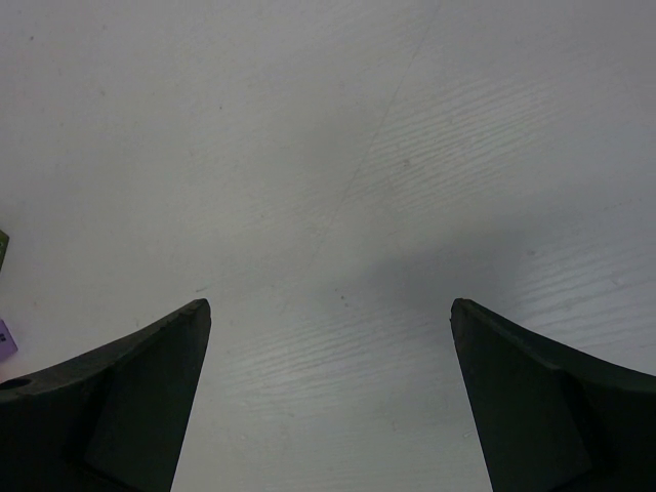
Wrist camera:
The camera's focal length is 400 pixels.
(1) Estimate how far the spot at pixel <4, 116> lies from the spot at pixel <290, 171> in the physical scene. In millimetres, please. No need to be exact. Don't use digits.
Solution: Two hundred twenty-nine millimetres.
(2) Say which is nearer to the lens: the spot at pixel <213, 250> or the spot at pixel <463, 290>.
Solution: The spot at pixel <463, 290>.
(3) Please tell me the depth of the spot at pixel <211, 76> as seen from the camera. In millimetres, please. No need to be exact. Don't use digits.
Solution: Two hundred thirty-three millimetres.
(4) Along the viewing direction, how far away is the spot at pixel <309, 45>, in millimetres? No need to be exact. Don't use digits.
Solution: Two hundred eleven millimetres.
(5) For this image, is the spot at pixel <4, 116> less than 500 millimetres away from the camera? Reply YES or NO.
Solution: YES.
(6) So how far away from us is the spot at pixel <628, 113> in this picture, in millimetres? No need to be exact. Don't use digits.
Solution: One hundred sixty-nine millimetres.
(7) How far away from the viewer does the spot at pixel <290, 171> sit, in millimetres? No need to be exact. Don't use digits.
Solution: Two hundred twenty-five millimetres.
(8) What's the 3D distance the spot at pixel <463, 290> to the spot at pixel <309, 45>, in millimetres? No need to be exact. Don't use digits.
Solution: One hundred fifty-one millimetres.
